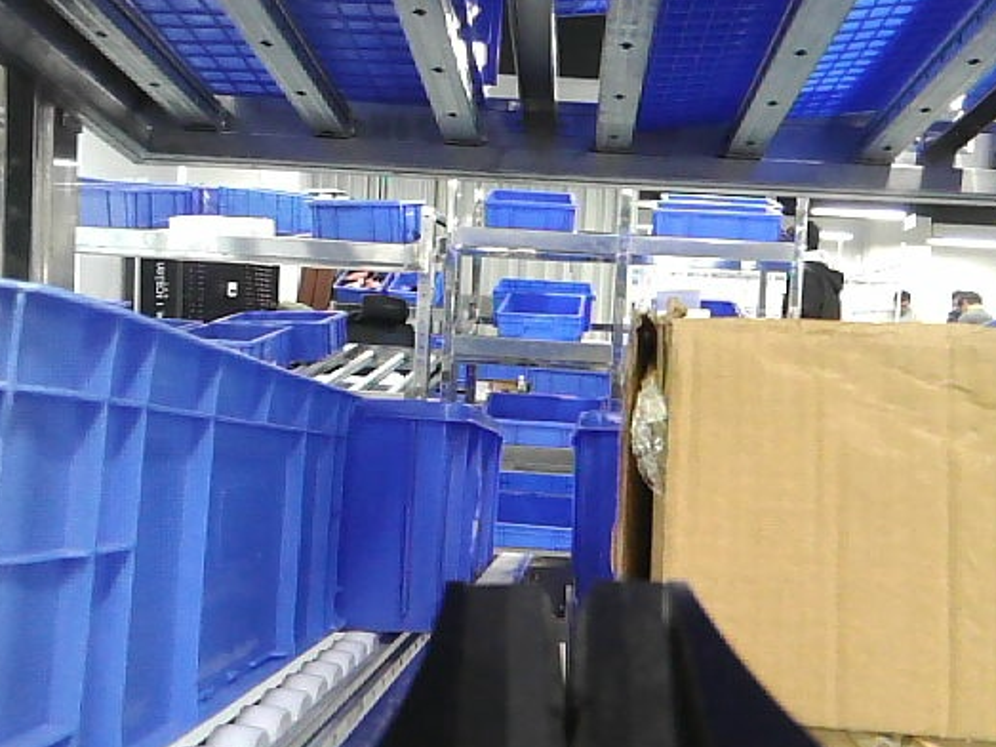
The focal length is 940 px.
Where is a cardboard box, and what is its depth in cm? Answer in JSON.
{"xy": [909, 521], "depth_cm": 36.4}
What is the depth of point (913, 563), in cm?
36.2
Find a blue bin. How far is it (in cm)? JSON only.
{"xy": [149, 578], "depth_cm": 35.9}
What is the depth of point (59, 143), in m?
0.97
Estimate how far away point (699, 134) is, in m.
1.08
